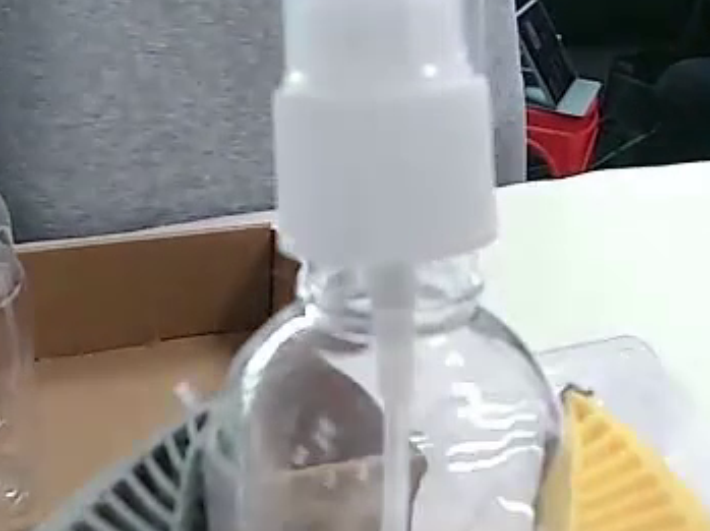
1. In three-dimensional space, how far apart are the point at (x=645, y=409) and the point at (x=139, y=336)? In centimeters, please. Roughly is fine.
22
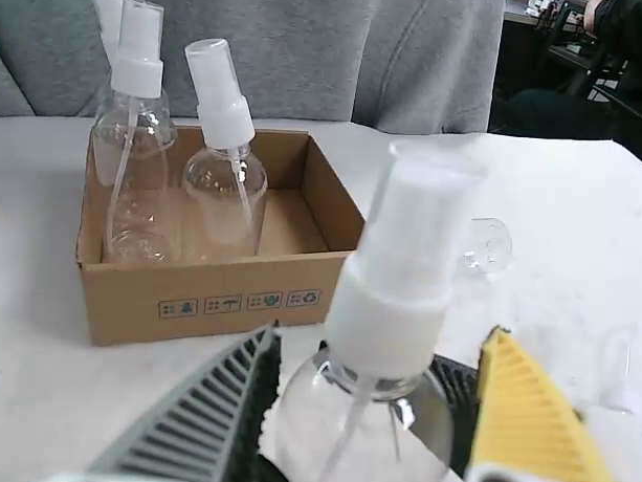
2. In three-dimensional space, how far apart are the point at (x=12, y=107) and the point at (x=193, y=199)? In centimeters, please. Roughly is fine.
27
